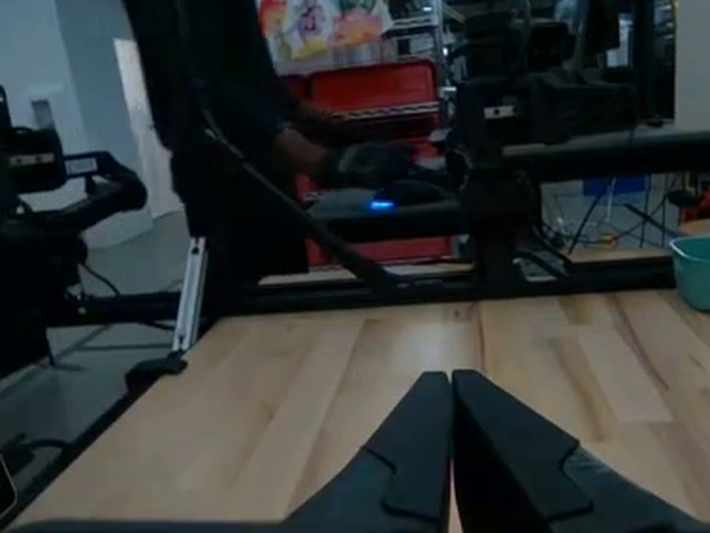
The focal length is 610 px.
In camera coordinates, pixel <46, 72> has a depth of 163.1 inches.
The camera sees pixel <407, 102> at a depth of 103.5 inches.
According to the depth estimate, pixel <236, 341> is 28.2 inches from the camera.
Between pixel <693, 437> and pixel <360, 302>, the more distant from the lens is pixel <360, 302>.
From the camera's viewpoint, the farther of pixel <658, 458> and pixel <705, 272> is pixel <705, 272>.
